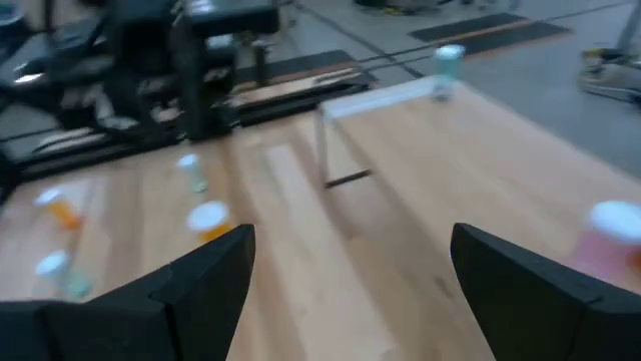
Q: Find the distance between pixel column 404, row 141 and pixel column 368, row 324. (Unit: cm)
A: around 20.3 centimeters
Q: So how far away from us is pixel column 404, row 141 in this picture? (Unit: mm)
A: around 355 millimeters
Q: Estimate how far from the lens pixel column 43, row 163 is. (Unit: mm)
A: around 626 millimeters
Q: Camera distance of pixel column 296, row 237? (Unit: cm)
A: around 45.6 centimeters
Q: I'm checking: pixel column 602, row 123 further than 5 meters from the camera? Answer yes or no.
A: no
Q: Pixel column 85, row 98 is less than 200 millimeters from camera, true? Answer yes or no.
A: no
